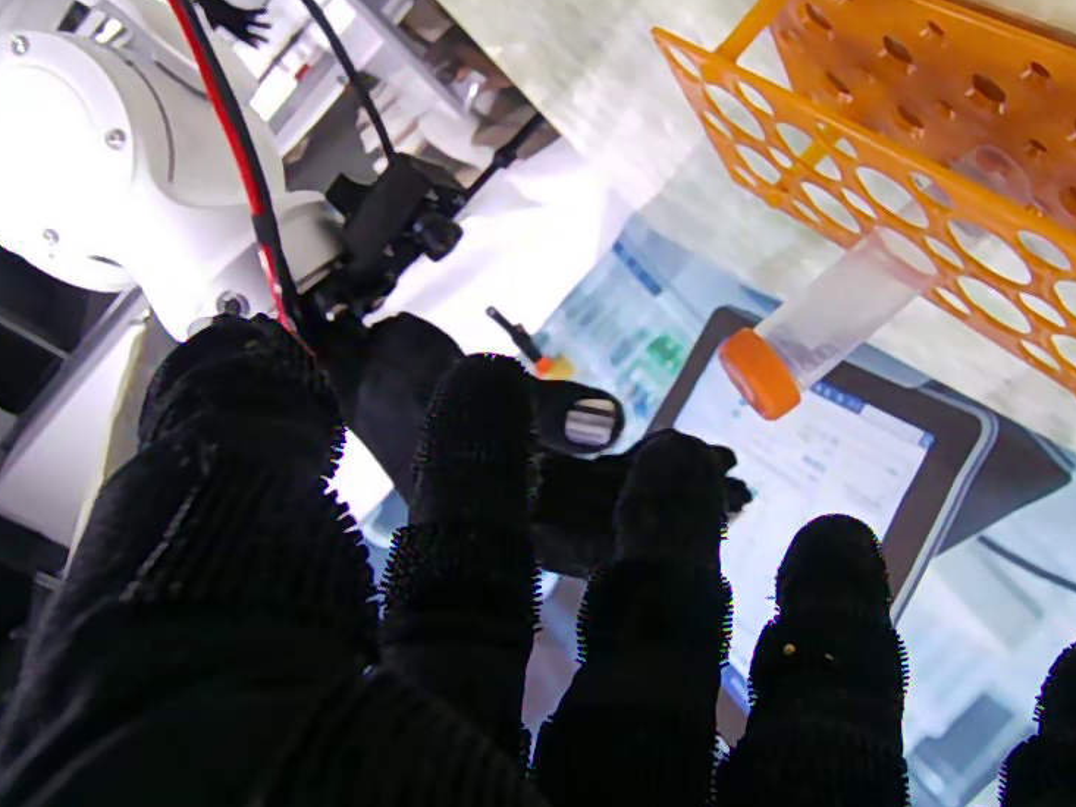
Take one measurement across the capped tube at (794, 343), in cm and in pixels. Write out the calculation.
True size ~ 7.7 cm
Edges: (739, 392), (896, 254)
Apparent size = sqrt((896 - 739)**2 + (392 - 254)**2) = 209 px
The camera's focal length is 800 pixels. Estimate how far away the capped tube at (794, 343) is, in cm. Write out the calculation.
Distance from the camera = focal length * true size / apparent size = 800 * 7.7 / 209 = 29.5 cm
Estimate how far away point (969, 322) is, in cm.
31.2
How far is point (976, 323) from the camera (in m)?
0.309
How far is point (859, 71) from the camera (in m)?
0.306
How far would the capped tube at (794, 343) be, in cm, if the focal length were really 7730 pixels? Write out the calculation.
Distance from the camera = focal length * true size / apparent size = 7730 * 7.7 / 209 = 284.8 cm
